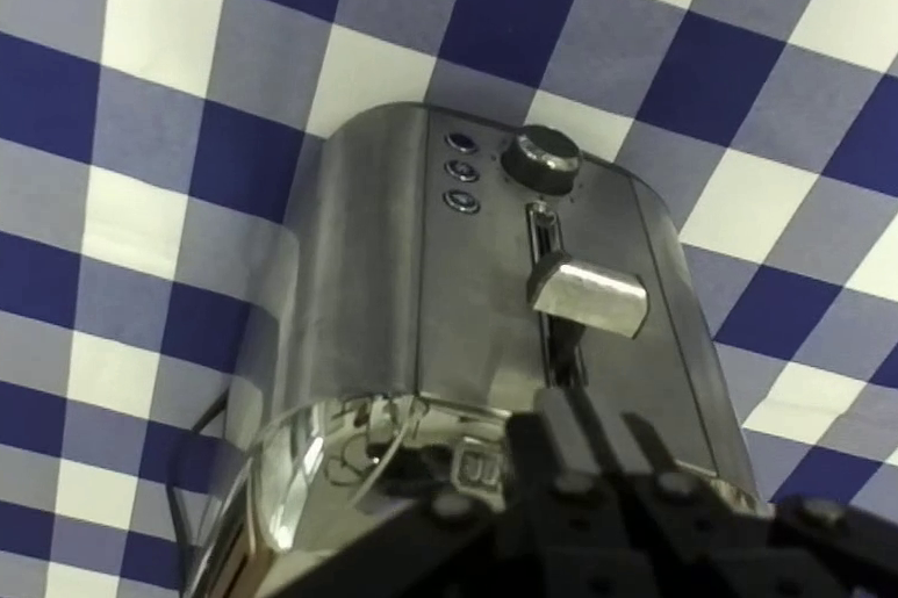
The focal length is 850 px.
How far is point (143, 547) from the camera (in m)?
0.473
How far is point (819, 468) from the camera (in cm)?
42.2
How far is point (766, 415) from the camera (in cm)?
40.2
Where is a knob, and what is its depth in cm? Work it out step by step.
Location: (544, 160)
Endpoints: (509, 144), (577, 175)
Span in the image = sqrt((577 - 509)^2 + (175 - 144)^2) = 75 px
True span: about 2.4 cm
Distance = focal length * true span / span in the image = 850 * 2.4 / 75 = 27.2 cm
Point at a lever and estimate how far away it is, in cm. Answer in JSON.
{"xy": [590, 296], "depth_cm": 20.7}
